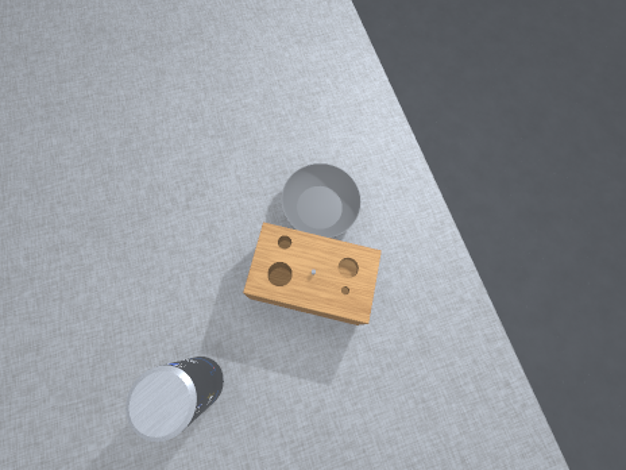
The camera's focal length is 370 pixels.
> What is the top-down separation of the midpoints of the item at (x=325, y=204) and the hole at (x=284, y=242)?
approx. 3.0 inches
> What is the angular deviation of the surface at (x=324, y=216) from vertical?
approx. 90 degrees
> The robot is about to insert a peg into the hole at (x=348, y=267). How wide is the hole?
approx. 0.8 inches
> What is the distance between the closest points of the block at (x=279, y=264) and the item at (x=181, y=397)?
approx. 3.0 inches
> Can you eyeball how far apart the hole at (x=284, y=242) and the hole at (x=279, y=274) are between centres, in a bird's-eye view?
approx. 1.3 inches
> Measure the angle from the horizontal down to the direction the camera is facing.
approx. 75 degrees
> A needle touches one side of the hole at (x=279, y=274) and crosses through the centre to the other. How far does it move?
approx. 1.0 inches
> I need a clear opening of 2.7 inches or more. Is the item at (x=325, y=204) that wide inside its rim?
yes
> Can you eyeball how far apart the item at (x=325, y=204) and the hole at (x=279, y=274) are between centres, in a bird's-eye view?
approx. 4.2 inches
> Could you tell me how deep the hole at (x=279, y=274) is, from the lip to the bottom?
approx. 1.4 inches
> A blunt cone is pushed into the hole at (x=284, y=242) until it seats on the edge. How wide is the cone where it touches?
approx. 0.6 inches
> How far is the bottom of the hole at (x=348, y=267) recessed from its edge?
approx. 0.4 inches
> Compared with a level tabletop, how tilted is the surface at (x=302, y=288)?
approx. 0 degrees
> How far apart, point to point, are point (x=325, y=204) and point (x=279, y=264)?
approx. 4.5 inches
